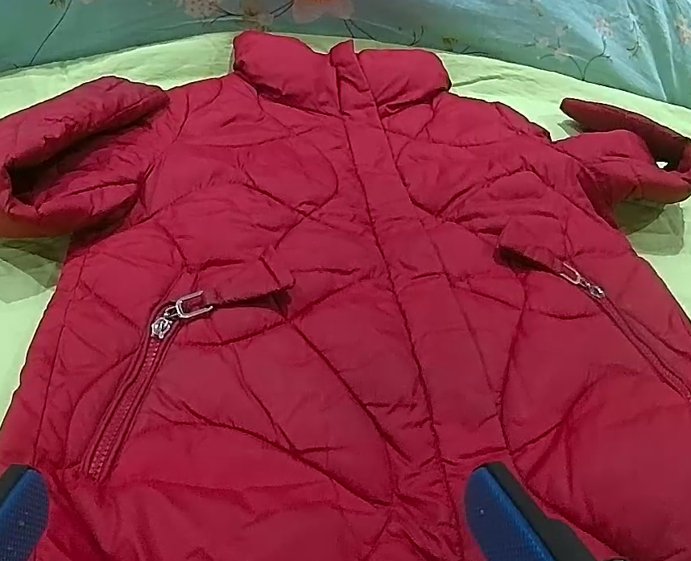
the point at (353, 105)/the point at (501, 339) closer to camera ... the point at (501, 339)
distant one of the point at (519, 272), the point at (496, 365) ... the point at (519, 272)
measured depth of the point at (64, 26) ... 460mm
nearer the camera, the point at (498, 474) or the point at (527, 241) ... the point at (498, 474)
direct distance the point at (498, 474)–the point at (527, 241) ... 210mm
